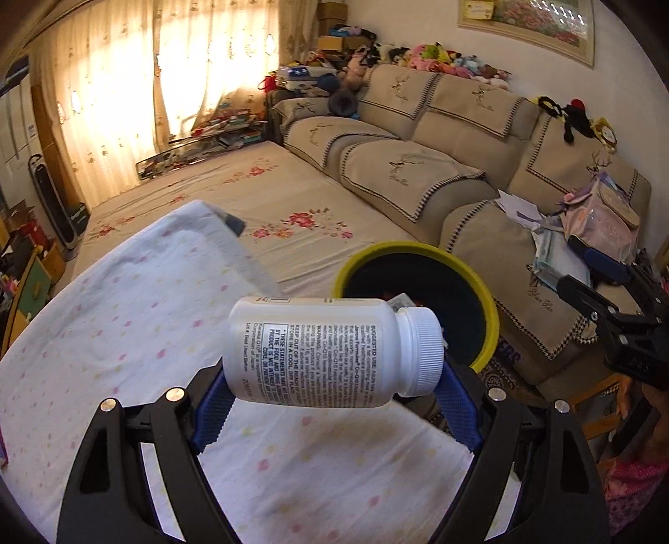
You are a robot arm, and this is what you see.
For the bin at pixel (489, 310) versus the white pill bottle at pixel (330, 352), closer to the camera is the white pill bottle.
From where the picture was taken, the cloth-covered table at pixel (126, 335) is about 0.205 m away.
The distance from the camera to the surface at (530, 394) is 0.794 m.
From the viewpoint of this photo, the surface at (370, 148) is 1.212 m away.
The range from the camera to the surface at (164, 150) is 1.854 m.
